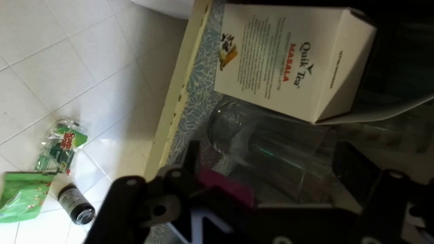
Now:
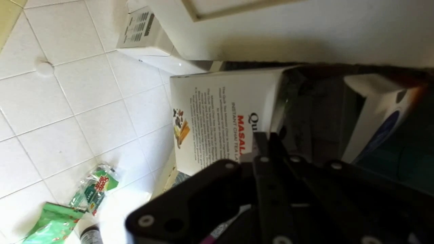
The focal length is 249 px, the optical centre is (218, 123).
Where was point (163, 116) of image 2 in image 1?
[122, 55]
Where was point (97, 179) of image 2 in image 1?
[61, 137]
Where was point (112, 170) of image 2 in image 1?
[76, 124]
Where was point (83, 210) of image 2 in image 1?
[54, 172]
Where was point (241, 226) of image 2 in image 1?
on the gripper
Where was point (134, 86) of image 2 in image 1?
[79, 19]
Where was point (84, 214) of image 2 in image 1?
[55, 175]
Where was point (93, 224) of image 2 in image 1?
[68, 183]
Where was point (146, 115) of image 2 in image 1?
[102, 55]
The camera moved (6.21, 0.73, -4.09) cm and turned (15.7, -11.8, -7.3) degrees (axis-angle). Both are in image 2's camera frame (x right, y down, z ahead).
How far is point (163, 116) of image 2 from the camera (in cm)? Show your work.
In image 1: (122, 55)
Lens distortion: small
With the camera's turn undone = (122, 55) rotated by (-15.7, 11.8, 7.3) degrees = (184, 119)
Shift in x = 184 - 163 = 21 px
Pixels from centre = 184 - 218 = -34 px
Depth = (focal length × move right - pixels from centre × move ahead) / shift = (249 × 6.21 - (-34) × (-4.09)) / 21 = (1546.29 - 139.06) / 21 = 1407.23 / 21 = 67.0 cm
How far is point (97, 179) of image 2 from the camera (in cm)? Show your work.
In image 1: (61, 137)
Lens distortion: small
With the camera's turn undone = (61, 137) rotated by (-15.7, 11.8, 7.3) degrees = (116, 187)
Shift in x = 116 - 97 = 19 px
Pixels from centre = 116 - 218 = -102 px
Depth = (focal length × move right - pixels from centre × move ahead) / shift = (249 × 6.21 - (-102) × (-4.09)) / 19 = (1546.29 - 417.18) / 19 = 1129.11 / 19 = 59.4 cm
